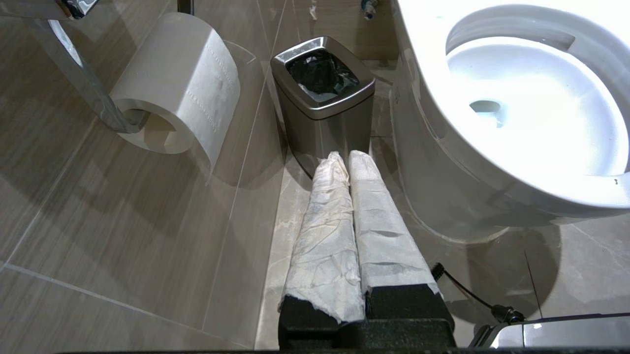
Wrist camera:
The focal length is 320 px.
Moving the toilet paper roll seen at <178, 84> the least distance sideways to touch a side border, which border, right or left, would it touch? left
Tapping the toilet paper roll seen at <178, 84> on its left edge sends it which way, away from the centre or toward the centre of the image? toward the centre
